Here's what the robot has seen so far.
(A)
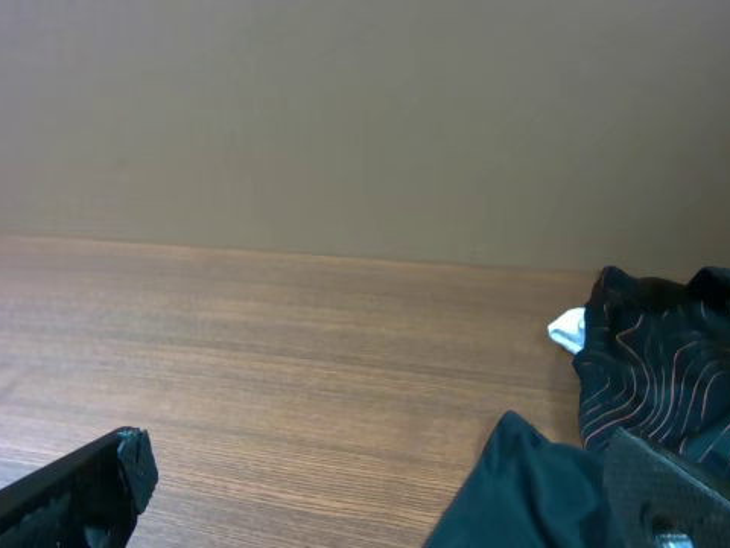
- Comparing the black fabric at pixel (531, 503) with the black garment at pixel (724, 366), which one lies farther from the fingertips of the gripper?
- The black garment
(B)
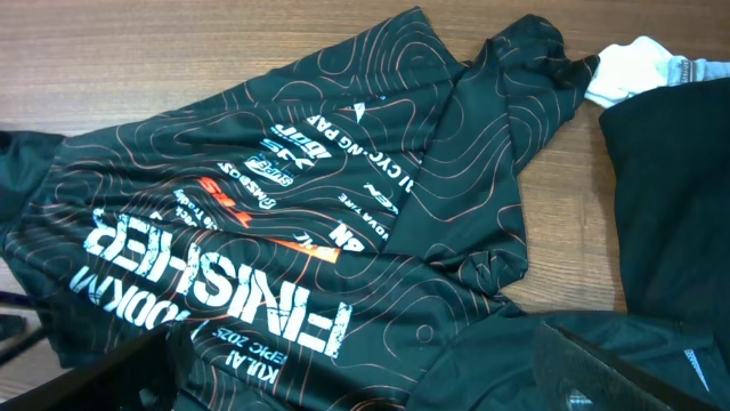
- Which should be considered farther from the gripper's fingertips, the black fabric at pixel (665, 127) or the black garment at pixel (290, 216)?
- The black fabric
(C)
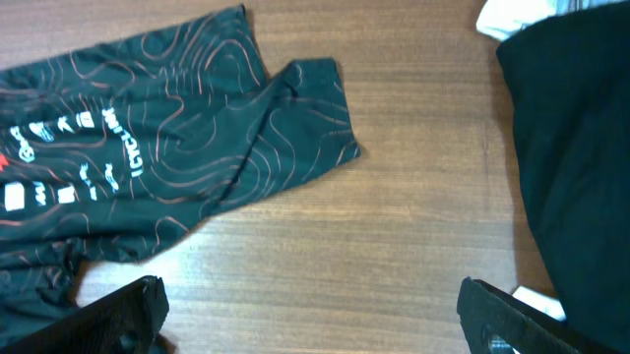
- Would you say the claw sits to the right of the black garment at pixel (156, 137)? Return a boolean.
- True
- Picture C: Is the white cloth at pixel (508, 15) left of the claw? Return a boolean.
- False
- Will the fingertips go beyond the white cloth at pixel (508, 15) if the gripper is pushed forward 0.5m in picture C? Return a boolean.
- True
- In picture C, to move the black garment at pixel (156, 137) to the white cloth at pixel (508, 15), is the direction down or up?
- Up
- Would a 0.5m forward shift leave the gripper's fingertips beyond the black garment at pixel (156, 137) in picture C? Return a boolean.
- True
